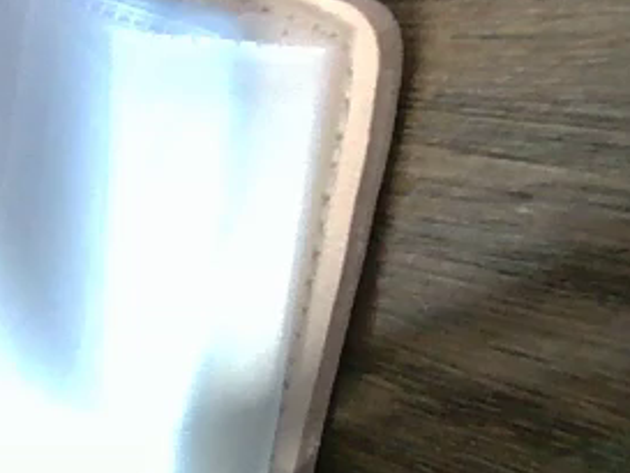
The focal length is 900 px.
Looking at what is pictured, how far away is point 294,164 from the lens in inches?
3.31

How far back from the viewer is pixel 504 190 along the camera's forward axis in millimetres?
75

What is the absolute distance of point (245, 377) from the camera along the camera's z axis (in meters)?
0.093

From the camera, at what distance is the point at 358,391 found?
9.1 centimetres

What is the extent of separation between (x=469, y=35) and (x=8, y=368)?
8.2 cm

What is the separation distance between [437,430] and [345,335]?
0.041 feet

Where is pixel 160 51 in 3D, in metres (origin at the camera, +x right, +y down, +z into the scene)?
(-0.016, -0.019, 0.091)

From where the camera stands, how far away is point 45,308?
0.371 feet

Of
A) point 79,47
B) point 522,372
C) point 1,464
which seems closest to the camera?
point 522,372

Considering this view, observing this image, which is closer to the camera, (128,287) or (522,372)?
(522,372)

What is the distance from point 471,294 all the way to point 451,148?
13mm

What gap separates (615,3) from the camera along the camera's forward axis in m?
0.066

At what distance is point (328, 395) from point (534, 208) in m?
0.030

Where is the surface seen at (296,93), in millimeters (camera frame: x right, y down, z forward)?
(-2, -13, 82)

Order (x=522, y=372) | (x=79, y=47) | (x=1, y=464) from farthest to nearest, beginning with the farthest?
(x=1, y=464) → (x=79, y=47) → (x=522, y=372)

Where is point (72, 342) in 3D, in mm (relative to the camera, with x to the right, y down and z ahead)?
(-30, 13, 111)

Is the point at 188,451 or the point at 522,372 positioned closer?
the point at 522,372

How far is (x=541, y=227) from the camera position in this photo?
74mm

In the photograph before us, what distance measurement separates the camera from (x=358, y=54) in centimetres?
7.7

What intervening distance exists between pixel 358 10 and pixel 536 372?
0.111 feet

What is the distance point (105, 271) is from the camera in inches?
4.06
